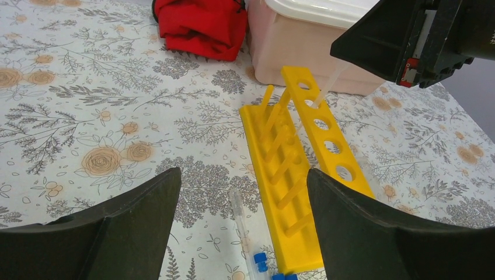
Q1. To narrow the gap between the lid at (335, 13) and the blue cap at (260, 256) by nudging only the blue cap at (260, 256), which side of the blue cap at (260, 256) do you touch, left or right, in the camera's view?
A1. left

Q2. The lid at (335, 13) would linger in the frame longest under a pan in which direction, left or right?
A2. right

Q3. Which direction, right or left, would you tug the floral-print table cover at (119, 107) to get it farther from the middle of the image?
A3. left

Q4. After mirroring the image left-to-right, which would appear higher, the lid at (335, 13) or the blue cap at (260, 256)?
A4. the lid

